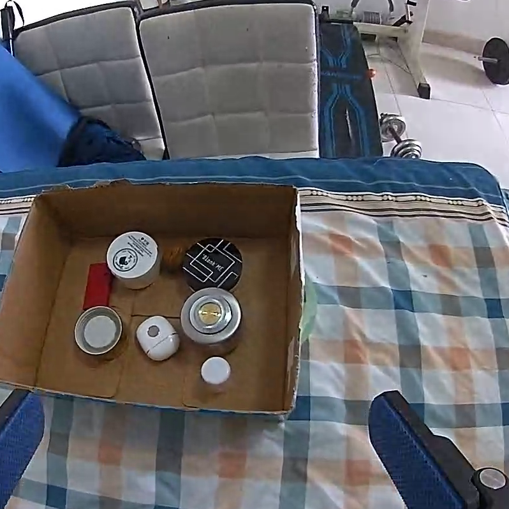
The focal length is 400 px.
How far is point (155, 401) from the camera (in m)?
0.45
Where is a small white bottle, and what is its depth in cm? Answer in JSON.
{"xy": [215, 374], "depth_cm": 40.9}
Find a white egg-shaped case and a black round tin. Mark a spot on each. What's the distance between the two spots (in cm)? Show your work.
White egg-shaped case: pixel (157, 337), depth ≈ 46.1 cm
Black round tin: pixel (213, 263), depth ≈ 48.1 cm
Offset across the image ≈ 10.9 cm
Depth offset = 48.1 - 46.1 = 2.0 cm
Total distance = sqrt(offset across the image^2 + depth offset^2) = sqrt(10.9^2 + 2.0^2) = 11.1 cm
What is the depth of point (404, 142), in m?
1.33
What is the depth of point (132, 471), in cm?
41.3
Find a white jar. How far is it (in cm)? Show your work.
Pixel: (133, 259)
Edge pixels: (115, 239), (155, 279)
Apparent size = sqrt((155 - 115)^2 + (279 - 239)^2) = 57 px
True size ≈ 7.3 cm
Distance = focal length * true size / apparent size = 400 * 7.3 / 57 = 51.2 cm
